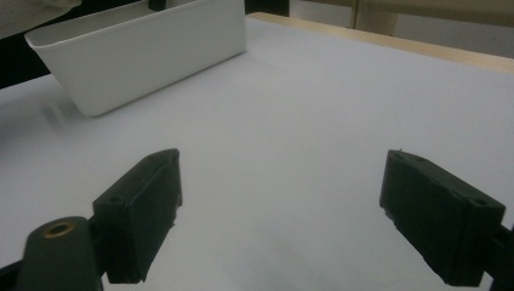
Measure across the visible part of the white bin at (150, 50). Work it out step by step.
Actual size: about 25.8 cm
Edges: (54, 75), (244, 24)
Size in the image = sqrt((244 - 54)^2 + (75 - 24)^2) = 197 px
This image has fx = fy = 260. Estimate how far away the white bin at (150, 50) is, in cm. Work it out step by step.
Distance = focal length * actual size / size in the image = 260 * 25.8 / 197 = 34.1 cm
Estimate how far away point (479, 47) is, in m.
1.78
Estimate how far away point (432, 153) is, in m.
0.23
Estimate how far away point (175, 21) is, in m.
0.34
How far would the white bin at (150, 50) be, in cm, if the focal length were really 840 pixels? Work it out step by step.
Distance = focal length * actual size / size in the image = 840 * 25.8 / 197 = 110.0 cm
